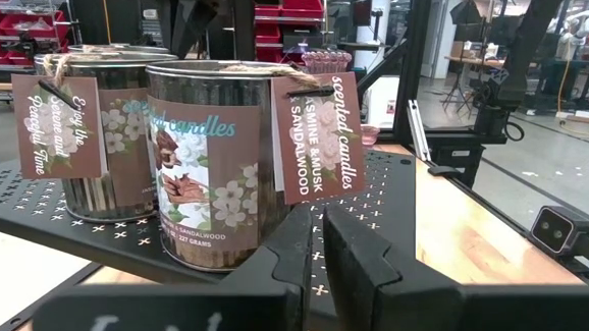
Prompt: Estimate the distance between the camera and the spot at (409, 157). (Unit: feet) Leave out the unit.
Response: 1

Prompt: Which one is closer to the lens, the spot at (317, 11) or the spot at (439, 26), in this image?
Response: spot at (317, 11)

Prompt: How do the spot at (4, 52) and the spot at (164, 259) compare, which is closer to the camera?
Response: spot at (164, 259)

